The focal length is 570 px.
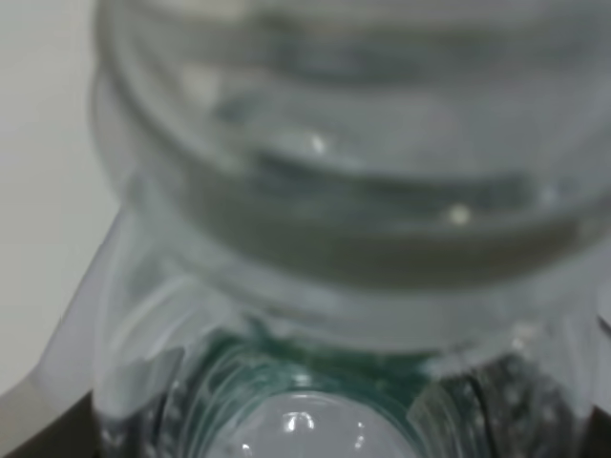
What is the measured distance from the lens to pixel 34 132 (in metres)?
0.232

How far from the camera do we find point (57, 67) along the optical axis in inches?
8.40

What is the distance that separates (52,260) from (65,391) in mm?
193

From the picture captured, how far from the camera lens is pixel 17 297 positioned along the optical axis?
0.335m

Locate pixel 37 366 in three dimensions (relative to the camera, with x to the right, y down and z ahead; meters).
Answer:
(-0.203, 0.103, 0.444)

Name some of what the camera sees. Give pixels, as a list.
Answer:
- small clear plastic bottle (363, 219)

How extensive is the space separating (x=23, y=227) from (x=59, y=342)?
17.9 cm

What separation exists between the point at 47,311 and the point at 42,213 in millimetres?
127

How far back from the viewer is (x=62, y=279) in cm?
36.5

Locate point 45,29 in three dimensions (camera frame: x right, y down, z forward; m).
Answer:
(-0.086, -0.068, 0.194)

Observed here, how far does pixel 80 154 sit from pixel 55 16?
0.086 meters

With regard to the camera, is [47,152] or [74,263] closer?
[47,152]

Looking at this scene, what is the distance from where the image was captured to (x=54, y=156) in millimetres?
255

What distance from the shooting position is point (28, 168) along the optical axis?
0.811ft

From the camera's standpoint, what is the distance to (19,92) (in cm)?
20.8

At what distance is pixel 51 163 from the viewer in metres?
0.257

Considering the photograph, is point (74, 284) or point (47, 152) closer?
point (47, 152)

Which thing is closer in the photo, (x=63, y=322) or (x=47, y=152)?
(x=47, y=152)
